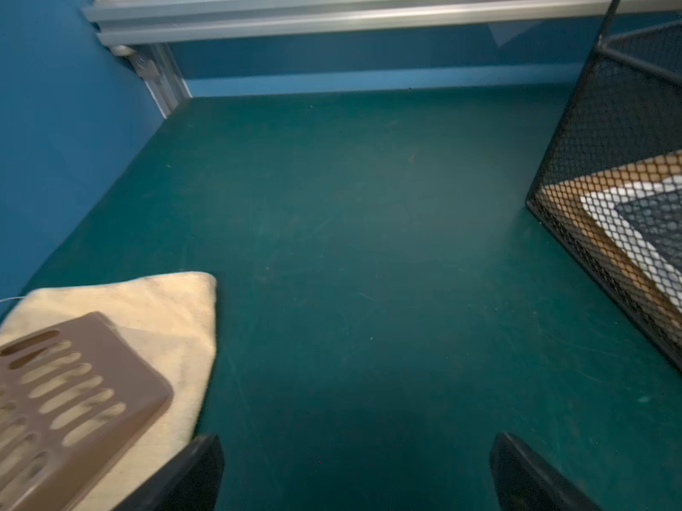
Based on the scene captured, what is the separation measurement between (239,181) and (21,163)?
172mm

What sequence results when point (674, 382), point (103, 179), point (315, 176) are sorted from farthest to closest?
point (103, 179) → point (315, 176) → point (674, 382)

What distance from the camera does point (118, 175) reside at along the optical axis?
315mm

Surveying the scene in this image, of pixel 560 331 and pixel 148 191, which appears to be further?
pixel 148 191

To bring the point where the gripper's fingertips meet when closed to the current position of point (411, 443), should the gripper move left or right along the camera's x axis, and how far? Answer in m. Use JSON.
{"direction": "right", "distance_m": 0.027}

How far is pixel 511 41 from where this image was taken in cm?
29.5

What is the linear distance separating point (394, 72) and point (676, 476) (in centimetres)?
37.1

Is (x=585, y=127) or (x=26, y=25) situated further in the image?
(x=26, y=25)

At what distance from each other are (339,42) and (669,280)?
1.121ft

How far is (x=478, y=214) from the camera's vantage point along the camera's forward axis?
207mm

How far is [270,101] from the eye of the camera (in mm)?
353

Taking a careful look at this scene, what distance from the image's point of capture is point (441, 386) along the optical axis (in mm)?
142

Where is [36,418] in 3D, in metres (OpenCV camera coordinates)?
(-0.147, 0.074, 0.145)

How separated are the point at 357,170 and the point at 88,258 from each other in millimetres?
222

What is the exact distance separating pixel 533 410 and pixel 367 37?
34.9 cm

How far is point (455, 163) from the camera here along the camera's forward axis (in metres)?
0.244

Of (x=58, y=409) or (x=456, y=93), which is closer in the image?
(x=58, y=409)

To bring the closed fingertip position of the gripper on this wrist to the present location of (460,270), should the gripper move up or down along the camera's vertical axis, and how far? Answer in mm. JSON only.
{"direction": "up", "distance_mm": 45}

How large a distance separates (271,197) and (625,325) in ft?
0.822

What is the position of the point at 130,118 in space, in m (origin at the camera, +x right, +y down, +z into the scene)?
(-0.231, -0.141, 0.337)

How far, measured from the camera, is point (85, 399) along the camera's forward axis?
151mm

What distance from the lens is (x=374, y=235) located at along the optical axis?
0.682ft

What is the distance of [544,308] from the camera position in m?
0.159

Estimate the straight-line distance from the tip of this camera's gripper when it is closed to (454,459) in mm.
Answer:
63

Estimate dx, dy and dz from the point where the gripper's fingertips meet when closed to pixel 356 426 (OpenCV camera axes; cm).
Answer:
(0.2, 2.4, 4.3)

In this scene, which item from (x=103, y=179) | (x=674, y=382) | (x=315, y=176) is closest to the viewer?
(x=674, y=382)

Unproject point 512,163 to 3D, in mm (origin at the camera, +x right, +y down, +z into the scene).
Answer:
(145, -72, 235)
